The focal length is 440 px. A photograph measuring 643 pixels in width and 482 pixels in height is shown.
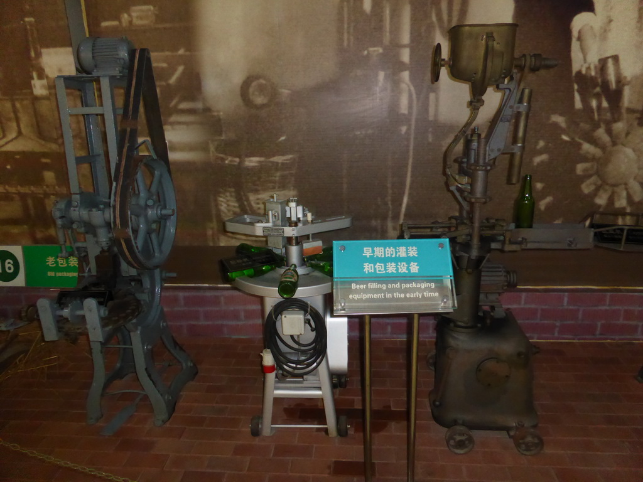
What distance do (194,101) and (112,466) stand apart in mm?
2321

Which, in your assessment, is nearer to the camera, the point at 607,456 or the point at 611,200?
the point at 607,456

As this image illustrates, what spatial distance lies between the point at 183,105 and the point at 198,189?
23.6 inches

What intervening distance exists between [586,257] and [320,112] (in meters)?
2.21

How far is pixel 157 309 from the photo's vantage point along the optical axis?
2.75m

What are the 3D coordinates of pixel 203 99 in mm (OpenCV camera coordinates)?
(-836, -1000, 3109)

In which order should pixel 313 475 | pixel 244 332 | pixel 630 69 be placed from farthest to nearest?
pixel 244 332 > pixel 630 69 > pixel 313 475

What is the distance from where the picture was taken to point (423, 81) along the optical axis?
2963 mm

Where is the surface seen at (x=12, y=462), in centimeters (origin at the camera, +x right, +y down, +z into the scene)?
(-163, 117, 232)

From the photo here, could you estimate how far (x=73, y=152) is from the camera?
7.86 feet

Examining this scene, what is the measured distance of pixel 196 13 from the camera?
2967 millimetres

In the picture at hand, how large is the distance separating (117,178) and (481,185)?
184cm

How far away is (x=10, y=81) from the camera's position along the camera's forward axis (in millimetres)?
3189

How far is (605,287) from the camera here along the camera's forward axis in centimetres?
327

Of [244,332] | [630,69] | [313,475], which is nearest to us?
[313,475]

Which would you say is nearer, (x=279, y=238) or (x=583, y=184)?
(x=279, y=238)

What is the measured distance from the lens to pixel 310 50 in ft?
9.76

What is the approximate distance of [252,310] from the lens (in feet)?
11.6

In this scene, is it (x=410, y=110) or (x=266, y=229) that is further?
(x=410, y=110)

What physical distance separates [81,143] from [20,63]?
0.68m

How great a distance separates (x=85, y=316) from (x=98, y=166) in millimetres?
885

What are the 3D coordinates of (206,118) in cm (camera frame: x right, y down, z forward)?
(-82, -87, 315)

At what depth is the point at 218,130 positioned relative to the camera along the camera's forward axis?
316 cm
